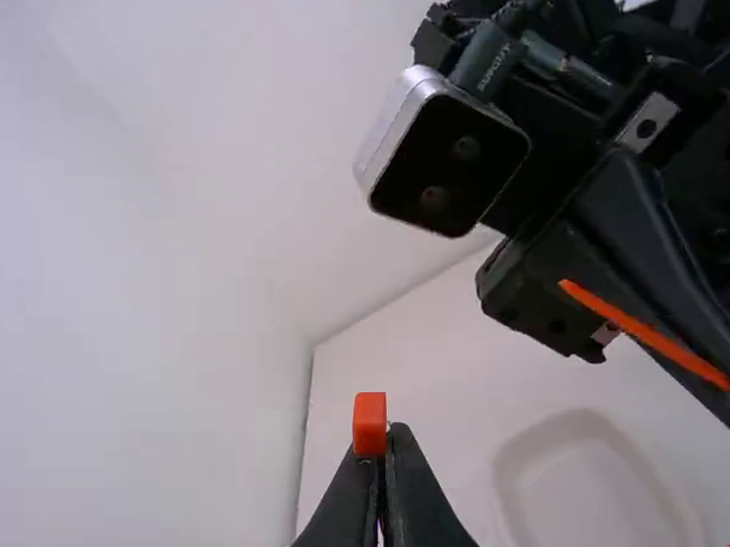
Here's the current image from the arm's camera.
In the comparison between the surface at (724, 188) and the surface at (142, 254), the closer to the camera is the surface at (724, 188).
The surface at (113, 440) appears at a camera distance of 478 mm.
Between the surface at (722, 452) and the surface at (234, 196), the distance is 820 mm.
Relative to the camera, the surface at (234, 196) sits at a depth of 907 mm.
In camera coordinates, the surface at (712, 280) has a depth of 136 mm.
The surface at (142, 254) lies at a distance from the surface at (712, 280) of about 715 mm.
distance from the surface at (591, 178) to the surface at (113, 440) is roughly 509 mm
The surface at (591, 178) is at a depth of 139 mm.
